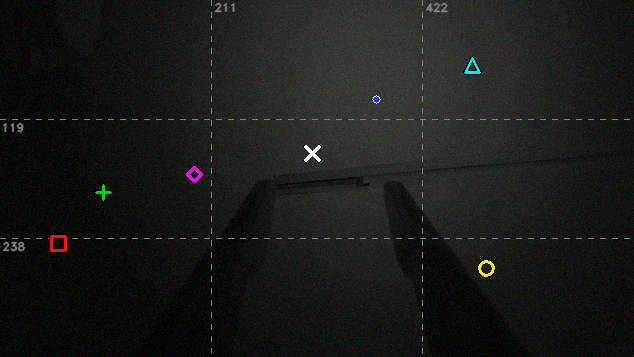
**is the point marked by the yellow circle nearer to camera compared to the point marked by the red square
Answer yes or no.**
No

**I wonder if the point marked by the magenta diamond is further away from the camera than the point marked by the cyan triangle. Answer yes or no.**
No

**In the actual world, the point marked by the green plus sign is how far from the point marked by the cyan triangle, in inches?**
26.5

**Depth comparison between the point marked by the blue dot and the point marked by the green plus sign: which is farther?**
point marked by the blue dot

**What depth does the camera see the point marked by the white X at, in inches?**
29.4

